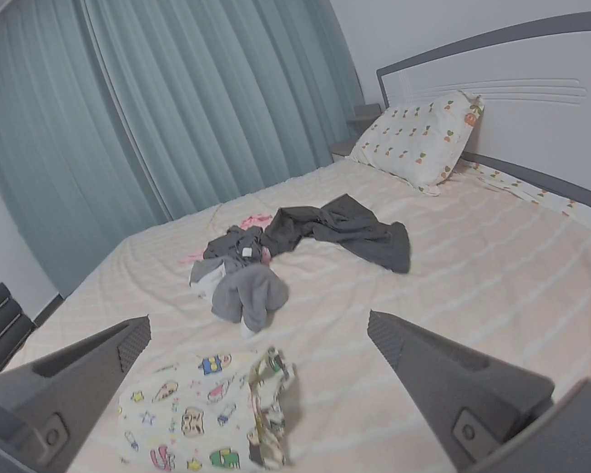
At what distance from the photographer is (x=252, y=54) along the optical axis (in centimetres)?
126.4

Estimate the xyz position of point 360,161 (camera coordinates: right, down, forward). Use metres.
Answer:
(0.352, -0.386, 1.207)

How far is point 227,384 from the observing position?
35.2 cm

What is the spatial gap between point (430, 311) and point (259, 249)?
0.433 m

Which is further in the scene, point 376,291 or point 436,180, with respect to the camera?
point 436,180

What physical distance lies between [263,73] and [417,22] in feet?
3.294

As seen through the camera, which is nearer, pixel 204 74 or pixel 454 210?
pixel 454 210

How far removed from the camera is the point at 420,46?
79.6cm

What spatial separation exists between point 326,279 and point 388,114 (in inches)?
41.04

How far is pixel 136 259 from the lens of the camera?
1.026 meters

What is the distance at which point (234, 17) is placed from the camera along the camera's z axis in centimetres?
111.8

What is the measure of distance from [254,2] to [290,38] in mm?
365

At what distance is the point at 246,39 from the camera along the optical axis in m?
1.207

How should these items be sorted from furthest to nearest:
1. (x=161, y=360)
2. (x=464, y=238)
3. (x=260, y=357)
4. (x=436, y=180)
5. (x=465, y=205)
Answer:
(x=436, y=180), (x=465, y=205), (x=464, y=238), (x=161, y=360), (x=260, y=357)

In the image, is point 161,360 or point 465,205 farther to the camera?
point 465,205

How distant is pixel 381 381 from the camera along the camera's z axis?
0.334m

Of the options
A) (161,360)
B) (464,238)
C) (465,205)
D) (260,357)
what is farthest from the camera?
(465,205)

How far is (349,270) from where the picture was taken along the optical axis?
576mm

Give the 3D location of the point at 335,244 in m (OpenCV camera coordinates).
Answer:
(0.117, 0.024, 0.688)

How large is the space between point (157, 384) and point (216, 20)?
1.876m

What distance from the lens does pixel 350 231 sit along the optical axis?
2.074 feet

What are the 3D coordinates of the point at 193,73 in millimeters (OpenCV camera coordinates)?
(-658, -1081, 1235)

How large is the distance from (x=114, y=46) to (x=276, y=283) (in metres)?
1.883
